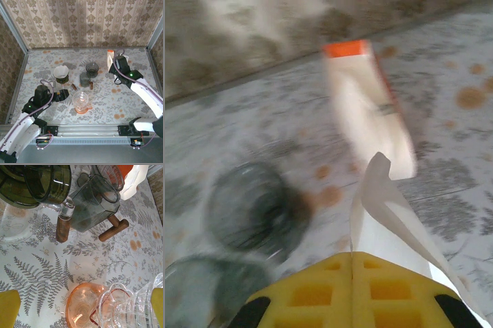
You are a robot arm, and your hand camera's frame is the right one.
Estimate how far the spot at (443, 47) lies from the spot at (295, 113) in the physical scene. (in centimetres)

26.6 cm

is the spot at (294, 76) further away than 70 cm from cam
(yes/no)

no

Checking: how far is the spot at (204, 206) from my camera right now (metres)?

0.425 m

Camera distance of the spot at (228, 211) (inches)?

12.7 in

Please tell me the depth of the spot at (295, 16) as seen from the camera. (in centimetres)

45.7 cm

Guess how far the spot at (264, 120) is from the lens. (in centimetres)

46.4 cm

